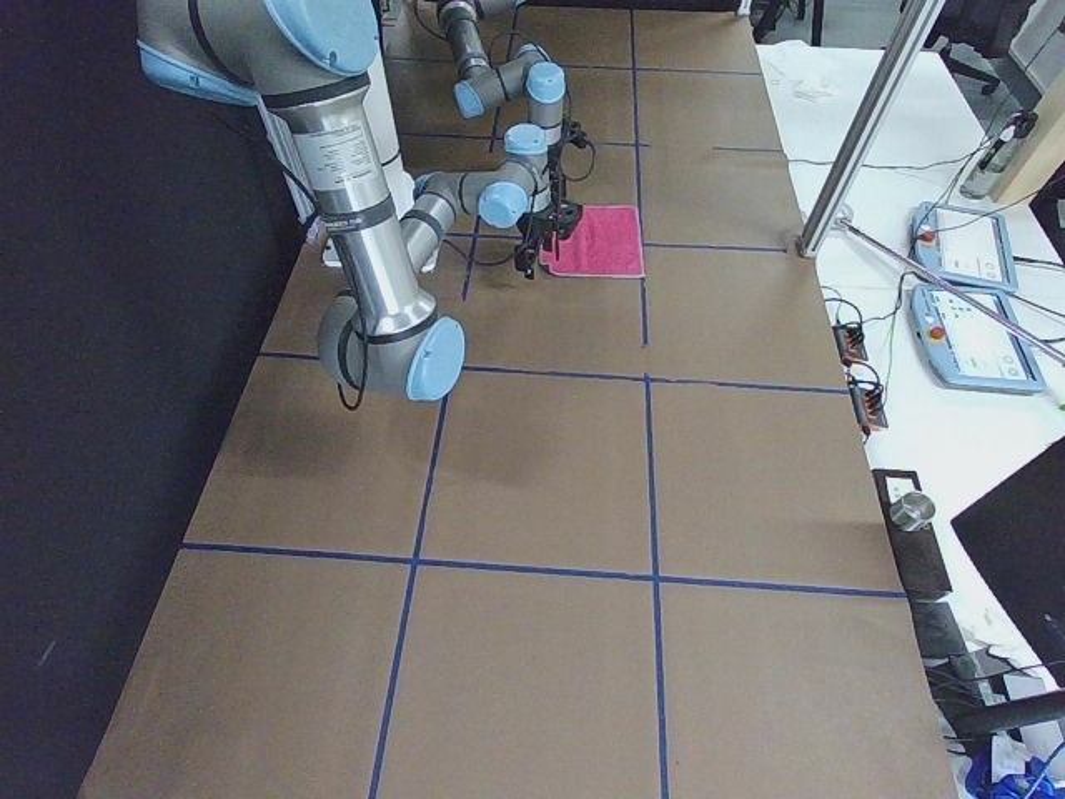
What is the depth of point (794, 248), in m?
1.439
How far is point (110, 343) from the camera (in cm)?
94.3
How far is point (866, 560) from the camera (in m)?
1.023
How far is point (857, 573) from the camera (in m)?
1.010
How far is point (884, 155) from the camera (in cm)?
184.2
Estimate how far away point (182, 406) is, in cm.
116.6
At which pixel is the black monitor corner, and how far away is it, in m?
(1014, 533), 0.890 m
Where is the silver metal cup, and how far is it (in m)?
(912, 510), 1.083 m
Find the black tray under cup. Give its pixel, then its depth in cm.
(922, 566), 105.5 cm
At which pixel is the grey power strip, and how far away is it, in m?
(982, 177), 1.670 m
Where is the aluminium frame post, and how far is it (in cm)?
(911, 27), 102.4 cm
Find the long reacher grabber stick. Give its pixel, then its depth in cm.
(1007, 325), 141.0 cm
